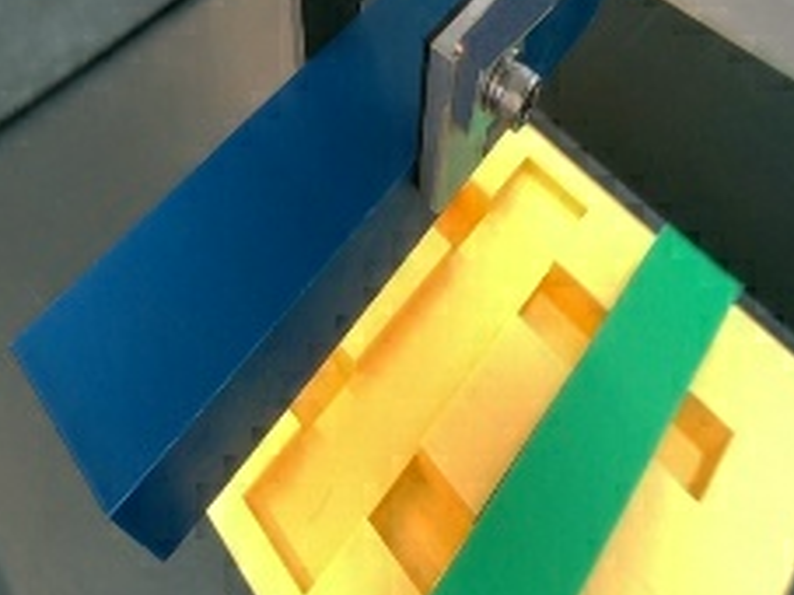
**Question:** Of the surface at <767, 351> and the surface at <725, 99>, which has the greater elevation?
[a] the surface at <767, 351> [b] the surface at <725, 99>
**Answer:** b

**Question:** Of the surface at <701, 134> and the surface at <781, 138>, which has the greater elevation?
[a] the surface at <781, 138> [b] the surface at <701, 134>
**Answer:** a

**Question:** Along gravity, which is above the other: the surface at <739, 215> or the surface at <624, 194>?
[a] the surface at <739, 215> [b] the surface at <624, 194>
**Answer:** a

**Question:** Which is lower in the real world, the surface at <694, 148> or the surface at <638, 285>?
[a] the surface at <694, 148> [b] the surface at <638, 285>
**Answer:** a

